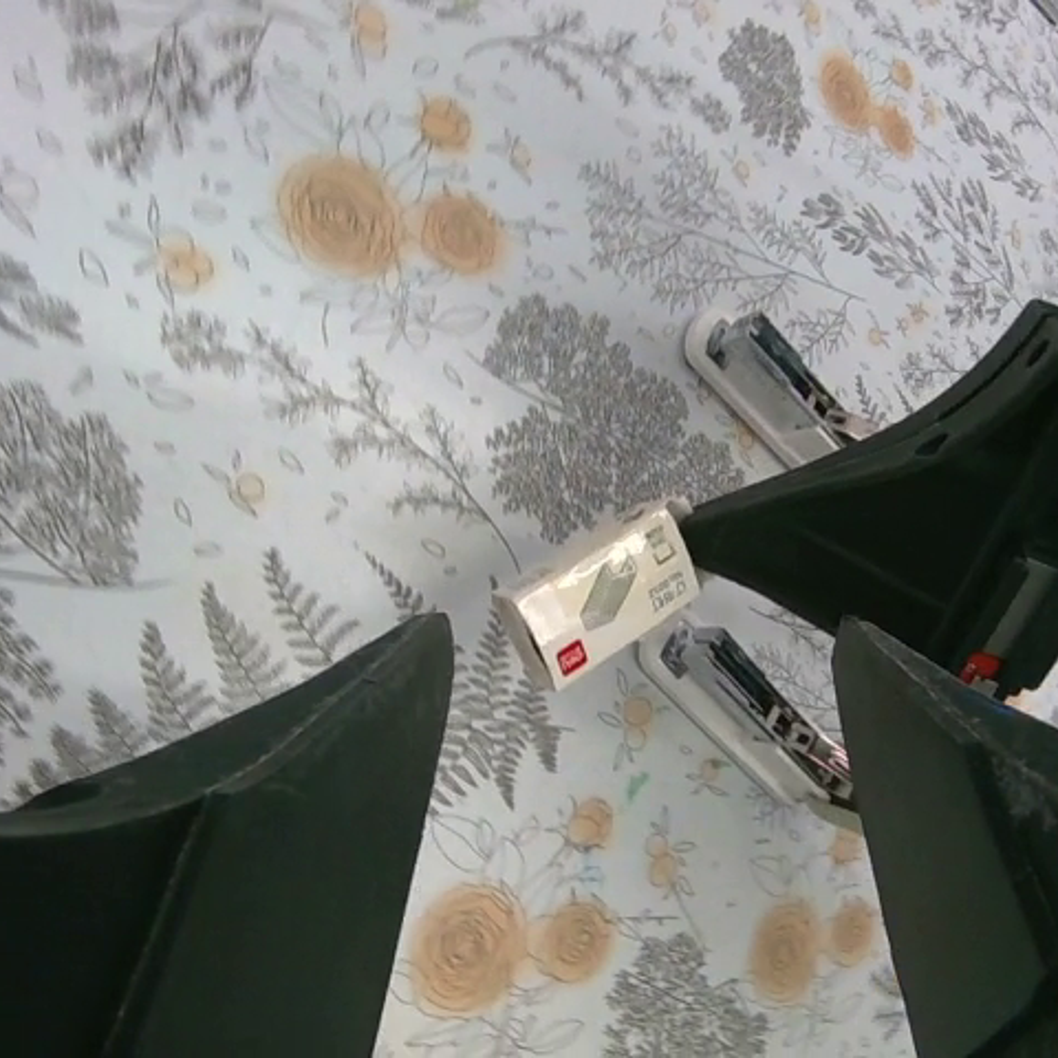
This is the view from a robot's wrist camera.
(1) Test: the small beige-white box width greater than 6 centimeters? Yes or no?
Solution: No
(2) I'm curious how long the small beige-white box is.
Solution: Approx. 6 centimeters
